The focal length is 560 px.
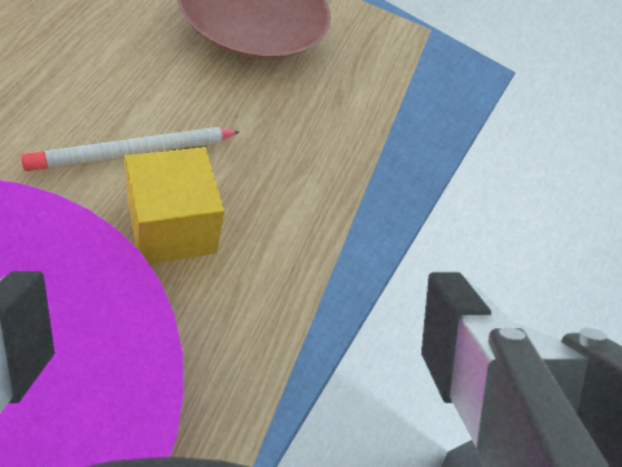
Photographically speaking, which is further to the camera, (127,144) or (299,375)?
(127,144)

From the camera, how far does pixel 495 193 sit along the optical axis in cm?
158.4

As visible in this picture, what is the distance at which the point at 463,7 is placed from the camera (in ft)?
6.780

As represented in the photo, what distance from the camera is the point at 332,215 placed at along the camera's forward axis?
1.277ft

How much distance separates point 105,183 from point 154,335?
0.121 meters

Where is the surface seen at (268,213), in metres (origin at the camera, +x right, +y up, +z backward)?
(-0.029, 0.014, -0.378)

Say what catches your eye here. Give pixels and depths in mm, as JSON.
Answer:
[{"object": "bowl", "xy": [259, 25], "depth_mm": 477}, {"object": "marker", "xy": [123, 148], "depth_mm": 366}, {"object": "plate", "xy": [91, 302], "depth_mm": 305}, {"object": "block", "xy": [174, 204], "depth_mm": 307}]

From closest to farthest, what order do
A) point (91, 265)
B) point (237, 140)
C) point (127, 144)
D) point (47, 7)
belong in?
point (91, 265) → point (127, 144) → point (237, 140) → point (47, 7)

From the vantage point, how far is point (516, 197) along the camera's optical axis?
1.594m

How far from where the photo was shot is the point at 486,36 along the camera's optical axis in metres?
1.995

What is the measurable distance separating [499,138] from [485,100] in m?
1.297

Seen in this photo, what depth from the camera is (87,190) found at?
0.354 meters

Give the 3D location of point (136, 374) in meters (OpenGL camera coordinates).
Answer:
(-0.091, -0.073, -0.286)

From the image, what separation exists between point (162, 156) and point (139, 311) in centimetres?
9.1

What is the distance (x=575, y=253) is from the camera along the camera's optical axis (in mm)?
1531

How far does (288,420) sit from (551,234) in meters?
1.411

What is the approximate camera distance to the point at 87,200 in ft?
1.148

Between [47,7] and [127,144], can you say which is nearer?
[127,144]
